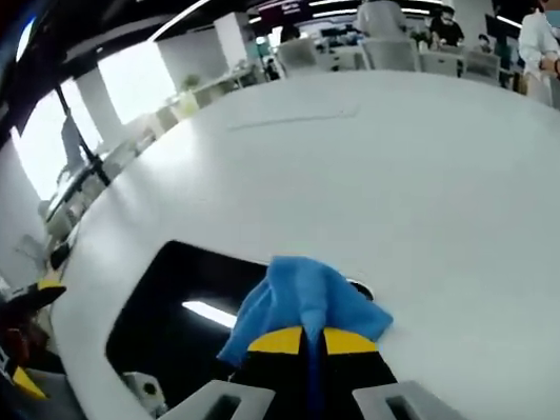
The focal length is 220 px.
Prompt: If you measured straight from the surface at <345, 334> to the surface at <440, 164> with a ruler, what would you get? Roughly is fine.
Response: Best guess: 9 in.

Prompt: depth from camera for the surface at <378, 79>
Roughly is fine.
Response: Roughly 23 in.

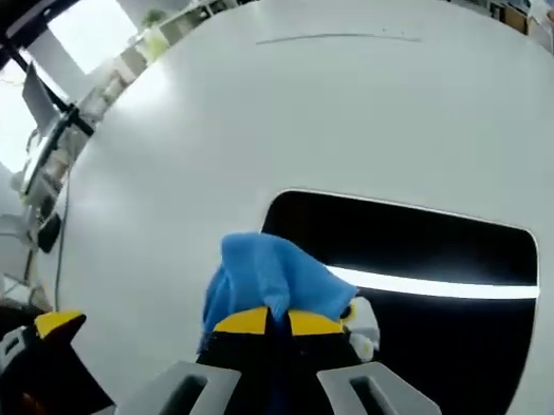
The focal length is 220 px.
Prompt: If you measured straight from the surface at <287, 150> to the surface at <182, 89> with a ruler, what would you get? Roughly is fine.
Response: Best guess: 11 in.

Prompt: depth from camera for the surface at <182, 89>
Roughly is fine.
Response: Roughly 13 in.

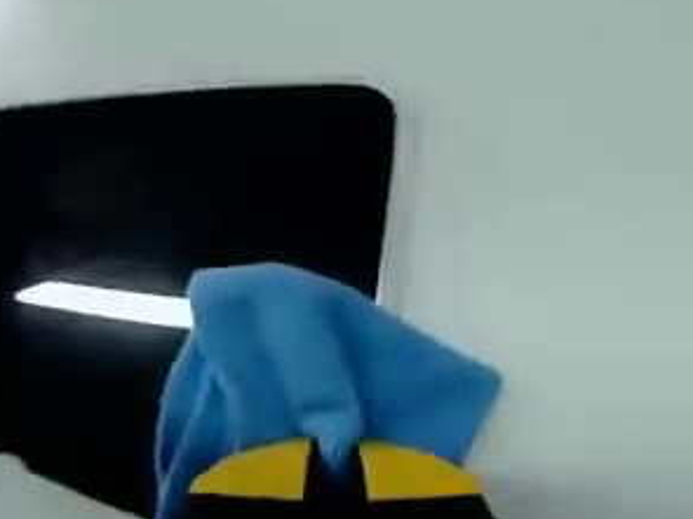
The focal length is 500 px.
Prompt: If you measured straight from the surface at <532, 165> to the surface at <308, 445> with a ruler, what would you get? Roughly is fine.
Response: Best guess: 4 in.

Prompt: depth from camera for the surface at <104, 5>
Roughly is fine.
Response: Roughly 9 in.

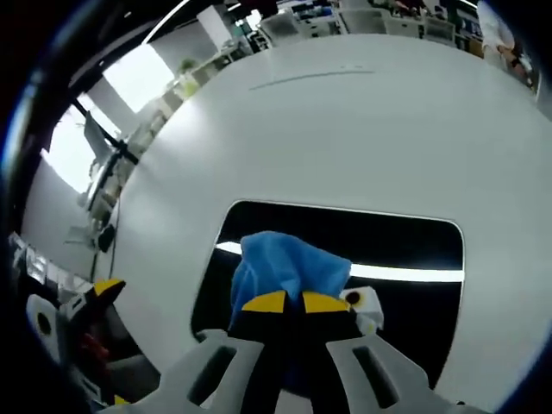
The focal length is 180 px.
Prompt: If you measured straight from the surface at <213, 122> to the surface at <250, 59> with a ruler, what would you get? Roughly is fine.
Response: Best guess: 24 in.

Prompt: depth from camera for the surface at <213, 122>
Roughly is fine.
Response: Roughly 14 in.

